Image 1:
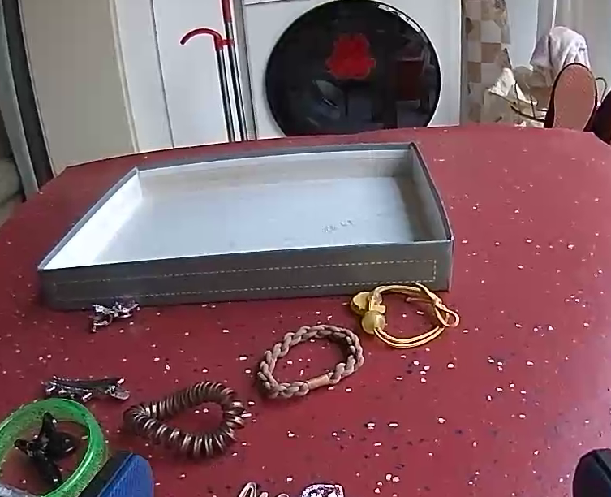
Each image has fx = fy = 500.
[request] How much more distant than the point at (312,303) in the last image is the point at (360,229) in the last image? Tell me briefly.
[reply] The point at (360,229) in the last image sits 7.1 cm further back.
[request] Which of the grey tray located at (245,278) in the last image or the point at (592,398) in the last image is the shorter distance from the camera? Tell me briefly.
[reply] Looks like the point at (592,398) in the last image.
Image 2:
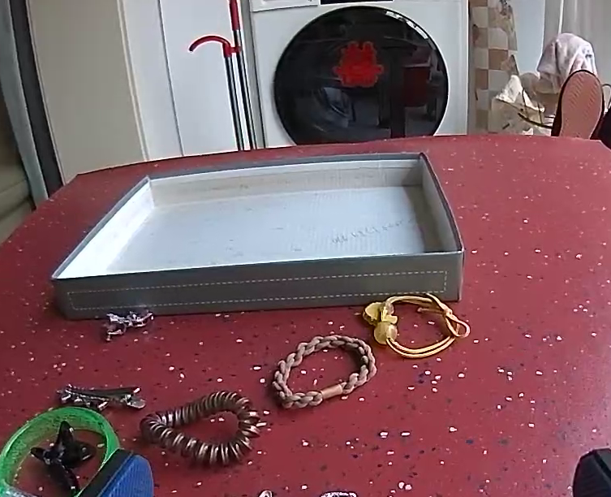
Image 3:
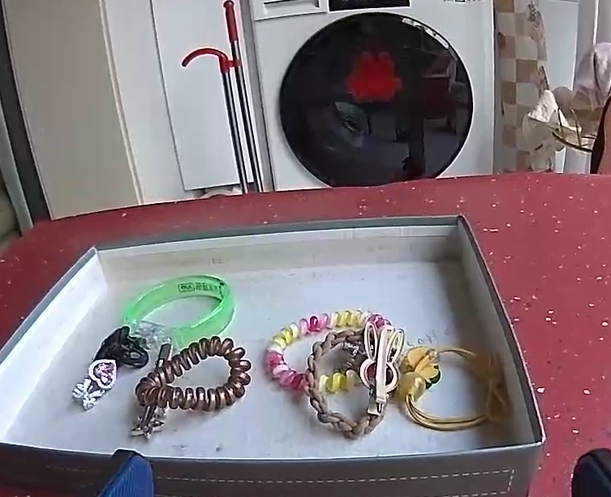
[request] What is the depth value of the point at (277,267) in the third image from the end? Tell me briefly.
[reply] Somewhere near 31.1 cm.
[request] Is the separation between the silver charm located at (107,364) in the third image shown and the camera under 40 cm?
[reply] yes
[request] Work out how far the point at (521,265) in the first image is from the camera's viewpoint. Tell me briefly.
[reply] Roughly 33.0 cm.
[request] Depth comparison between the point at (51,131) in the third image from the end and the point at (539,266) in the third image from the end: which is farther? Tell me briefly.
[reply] The point at (51,131) in the third image from the end is farther.
